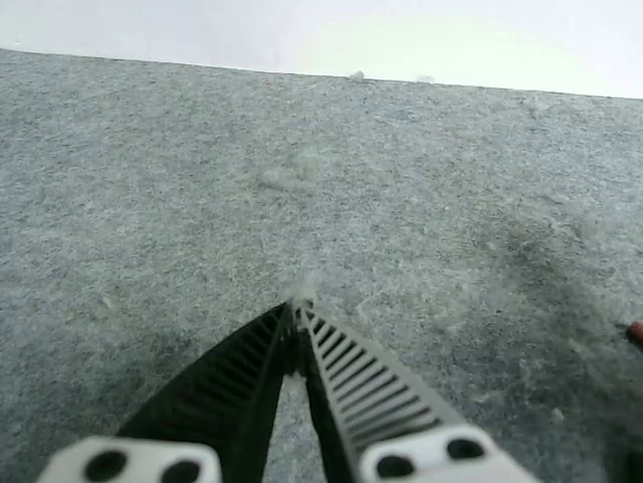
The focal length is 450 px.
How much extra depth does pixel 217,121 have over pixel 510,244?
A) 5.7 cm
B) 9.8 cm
B
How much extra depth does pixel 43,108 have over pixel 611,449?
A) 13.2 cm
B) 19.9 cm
B
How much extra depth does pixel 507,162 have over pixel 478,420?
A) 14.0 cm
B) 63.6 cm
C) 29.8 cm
A
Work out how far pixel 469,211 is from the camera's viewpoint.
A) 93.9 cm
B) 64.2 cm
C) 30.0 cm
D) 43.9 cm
C
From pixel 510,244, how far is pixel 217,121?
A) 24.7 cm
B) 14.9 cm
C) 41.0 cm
A
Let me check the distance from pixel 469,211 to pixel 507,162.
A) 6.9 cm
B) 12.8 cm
A
